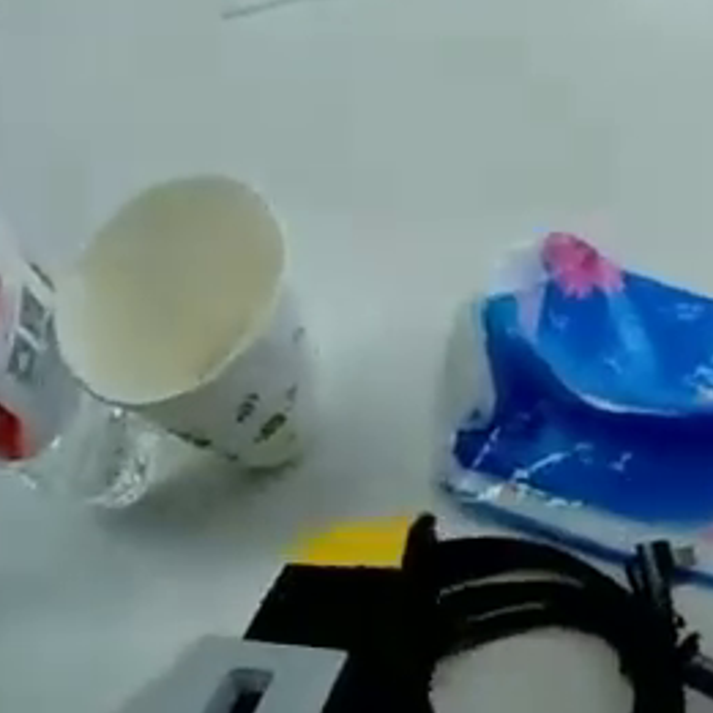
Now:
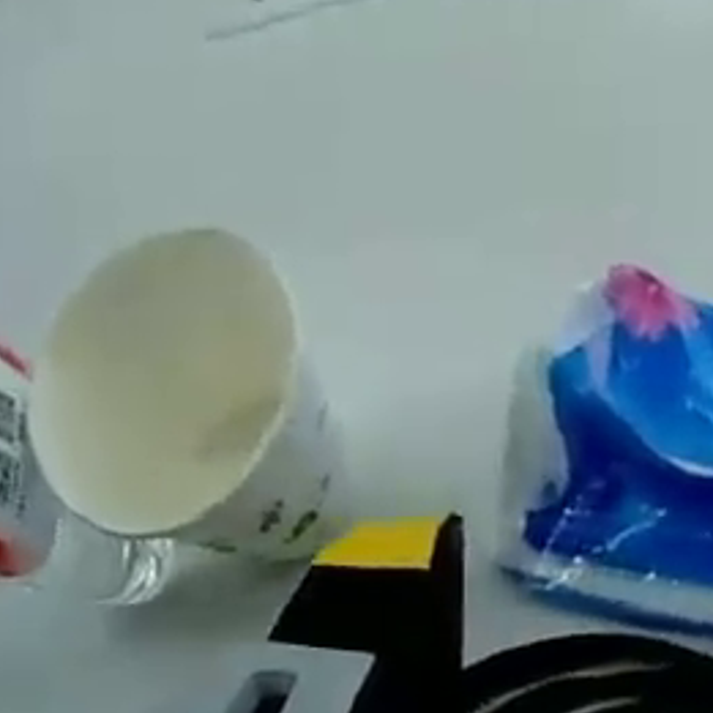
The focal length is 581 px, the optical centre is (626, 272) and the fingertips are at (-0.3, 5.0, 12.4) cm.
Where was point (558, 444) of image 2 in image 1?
[487, 376]
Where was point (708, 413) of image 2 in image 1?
[622, 361]
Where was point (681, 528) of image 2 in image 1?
[592, 458]
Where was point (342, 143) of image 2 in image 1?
[333, 116]
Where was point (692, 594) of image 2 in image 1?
[595, 516]
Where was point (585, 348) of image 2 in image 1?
[517, 298]
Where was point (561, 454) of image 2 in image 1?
[489, 386]
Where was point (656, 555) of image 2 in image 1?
[570, 482]
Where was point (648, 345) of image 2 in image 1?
[575, 302]
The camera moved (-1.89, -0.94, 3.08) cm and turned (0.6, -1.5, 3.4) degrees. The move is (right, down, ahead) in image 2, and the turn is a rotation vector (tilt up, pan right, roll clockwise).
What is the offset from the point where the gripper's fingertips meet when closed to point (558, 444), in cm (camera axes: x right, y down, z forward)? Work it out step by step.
In image 1: (487, 376)
Lens distortion: small
With the camera's turn undone = (487, 376) rotated by (-0.6, 1.5, -3.4) degrees = (509, 389)
Disparity in y = 389 - 444 = -55 px
Pixels from centre = 389 - 272 = 117 px
Depth = (focal length * move down - pixels from centre * move ahead) / disparity = (581 * (-0.94) - 117 * 3.08) / (-55) = (-546.14 - 360.36) / (-55) = -906.5 / (-55) = 16.5 cm
Right of the camera ~ -2.0 cm
Down from the camera ~ 5.1 cm
From the fingertips = (right, down, depth) - fingertips = (-2.0, 5.1, 16.5) - (-0.3, 5.0, 12.4) = (-1.7, 0.1, 4.1) cm
Is that point where the fingertips would close? no
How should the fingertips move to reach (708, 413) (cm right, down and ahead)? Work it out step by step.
In image 1: (622, 361)
Lens distortion: small
With the camera's turn undone = (622, 361) rotated by (-0.6, 1.5, -3.4) degrees = (643, 367)
Disparity in x = 643 - 708 = -65 px
Pixels from centre = 643 - 626 = 17 px
Depth = (focal length * move right - pixels from centre * move ahead) / disparity = (581 * (-1.89) - 17 * 3.08) / (-65) = (-1098.09 - 52.36) / (-65) = -1150.45 / (-65) = 17.7 cm
Right of the camera = (x - centre x) * depth / focal length = (708 - 626) * 17.7 / 581 = 2.5 cm
Down from the camera = (y - centre y) * depth / focal length = (413 - 272) * 17.7 / 581 = 4.3 cm
From the fingertips = (right, down, depth) - fingertips = (2.5, 4.3, 17.7) - (-0.3, 5.0, 12.4) = (2.8, -0.7, 5.3) cm
Is that point where the fingertips would close? no
